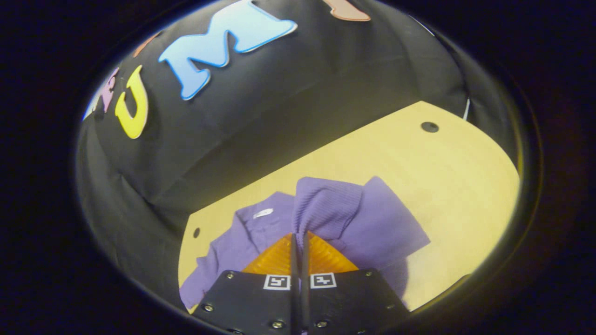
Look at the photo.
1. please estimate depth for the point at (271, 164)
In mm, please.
about 495 mm
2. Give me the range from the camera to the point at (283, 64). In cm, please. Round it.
about 29 cm
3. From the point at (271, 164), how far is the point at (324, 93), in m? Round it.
about 0.31 m
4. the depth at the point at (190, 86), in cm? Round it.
about 29 cm
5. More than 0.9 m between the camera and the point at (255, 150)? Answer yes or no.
no
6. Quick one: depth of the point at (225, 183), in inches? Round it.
about 21 in
